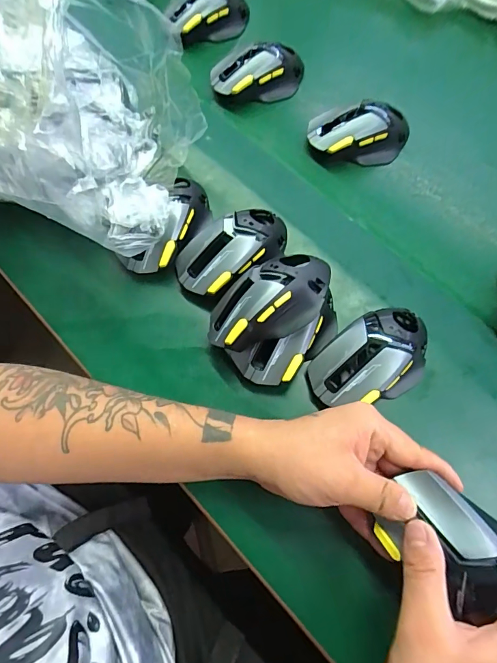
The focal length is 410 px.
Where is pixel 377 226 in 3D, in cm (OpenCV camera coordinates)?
(13.6, -11.0, 43.5)

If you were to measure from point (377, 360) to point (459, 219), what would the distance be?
0.200m

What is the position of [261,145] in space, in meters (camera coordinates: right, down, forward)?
(0.015, -0.215, 0.479)

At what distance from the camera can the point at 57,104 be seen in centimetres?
33.8

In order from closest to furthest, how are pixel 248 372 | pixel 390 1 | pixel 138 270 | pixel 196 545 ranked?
pixel 248 372, pixel 138 270, pixel 196 545, pixel 390 1

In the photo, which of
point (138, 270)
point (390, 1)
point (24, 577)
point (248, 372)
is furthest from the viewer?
point (390, 1)

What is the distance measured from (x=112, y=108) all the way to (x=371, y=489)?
0.396m

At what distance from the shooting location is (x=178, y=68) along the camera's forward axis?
1.203 feet

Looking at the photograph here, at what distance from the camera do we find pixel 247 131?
1.587 feet

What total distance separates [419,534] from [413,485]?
0.113 feet

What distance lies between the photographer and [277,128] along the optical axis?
0.484 metres

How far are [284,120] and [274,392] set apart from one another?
1.069 ft

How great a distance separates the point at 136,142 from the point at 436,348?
35.6 centimetres

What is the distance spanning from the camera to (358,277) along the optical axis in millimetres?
410

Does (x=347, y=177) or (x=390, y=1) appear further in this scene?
(x=390, y=1)

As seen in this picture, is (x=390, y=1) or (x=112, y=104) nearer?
(x=112, y=104)

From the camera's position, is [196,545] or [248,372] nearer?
[248,372]

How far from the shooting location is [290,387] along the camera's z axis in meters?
0.379

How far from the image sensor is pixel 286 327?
346 millimetres

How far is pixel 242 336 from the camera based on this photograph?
343 millimetres

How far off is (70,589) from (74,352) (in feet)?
0.636

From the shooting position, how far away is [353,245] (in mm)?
426

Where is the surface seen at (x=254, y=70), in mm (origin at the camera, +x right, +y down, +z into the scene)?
(7, -292, 465)
